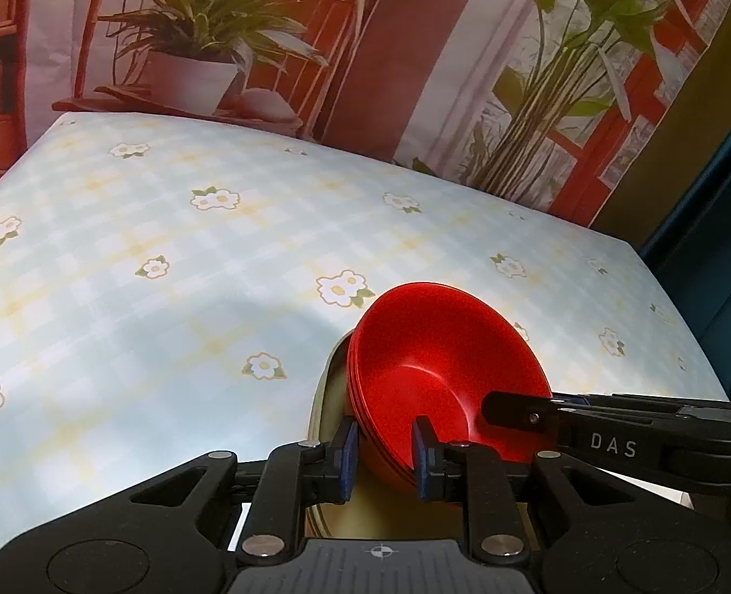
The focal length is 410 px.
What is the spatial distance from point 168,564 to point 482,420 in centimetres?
19.4

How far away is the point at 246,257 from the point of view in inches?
12.10

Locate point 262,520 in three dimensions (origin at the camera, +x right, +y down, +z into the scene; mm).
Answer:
(-19, 41, 65)

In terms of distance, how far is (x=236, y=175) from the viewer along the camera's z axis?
1.259 ft

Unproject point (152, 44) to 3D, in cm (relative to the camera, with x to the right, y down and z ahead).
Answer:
(-30.4, -36.6, 44.0)

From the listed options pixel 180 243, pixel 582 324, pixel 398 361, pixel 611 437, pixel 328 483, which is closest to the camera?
pixel 328 483

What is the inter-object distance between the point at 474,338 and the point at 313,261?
158mm

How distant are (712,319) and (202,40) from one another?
2.937 feet

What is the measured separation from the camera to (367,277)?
33.7 centimetres

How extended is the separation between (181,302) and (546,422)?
0.233 m

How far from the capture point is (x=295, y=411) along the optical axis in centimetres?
23.1

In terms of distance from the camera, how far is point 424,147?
59.8cm

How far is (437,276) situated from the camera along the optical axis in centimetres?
37.2

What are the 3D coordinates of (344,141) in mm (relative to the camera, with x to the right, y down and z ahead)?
(-33, -238, 590)

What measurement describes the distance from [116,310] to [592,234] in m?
0.694

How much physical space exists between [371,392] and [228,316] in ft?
0.386

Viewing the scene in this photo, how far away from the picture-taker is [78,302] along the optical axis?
0.739 ft

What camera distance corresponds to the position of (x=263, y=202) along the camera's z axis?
1.199 feet

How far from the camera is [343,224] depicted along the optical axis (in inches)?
14.92

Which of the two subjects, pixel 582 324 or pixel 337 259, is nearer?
pixel 337 259

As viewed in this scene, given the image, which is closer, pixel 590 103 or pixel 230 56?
pixel 230 56

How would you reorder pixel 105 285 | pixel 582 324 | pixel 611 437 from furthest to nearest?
1. pixel 582 324
2. pixel 105 285
3. pixel 611 437

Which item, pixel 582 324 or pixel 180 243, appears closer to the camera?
pixel 180 243
